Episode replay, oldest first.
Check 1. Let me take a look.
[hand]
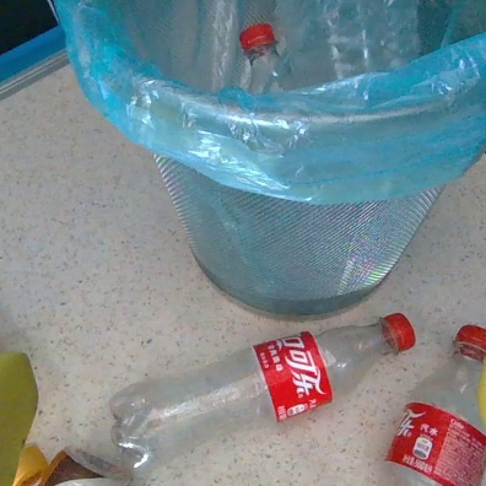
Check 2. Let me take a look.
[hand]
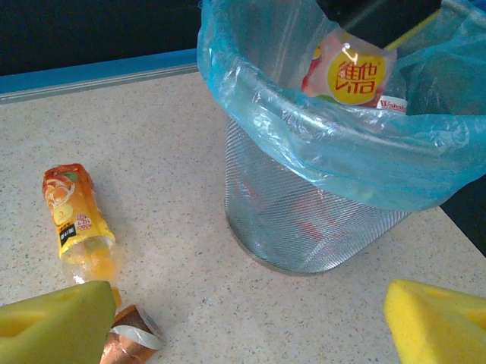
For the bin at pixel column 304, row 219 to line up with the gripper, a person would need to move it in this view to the left.
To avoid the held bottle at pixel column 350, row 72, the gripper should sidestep left.
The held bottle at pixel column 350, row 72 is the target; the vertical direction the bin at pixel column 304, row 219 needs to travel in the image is up.
